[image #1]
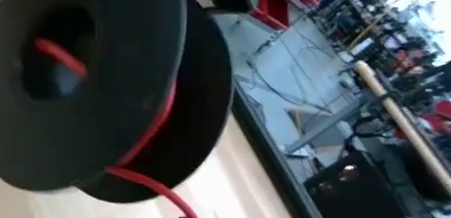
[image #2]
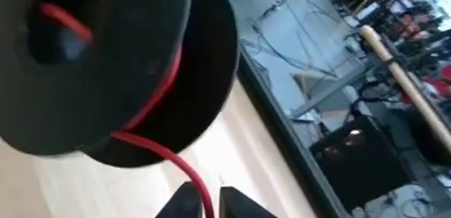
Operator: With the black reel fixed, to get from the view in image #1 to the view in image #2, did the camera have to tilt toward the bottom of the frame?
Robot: Yes.
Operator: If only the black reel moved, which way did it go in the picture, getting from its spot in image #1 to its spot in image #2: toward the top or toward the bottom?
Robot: Toward the top.
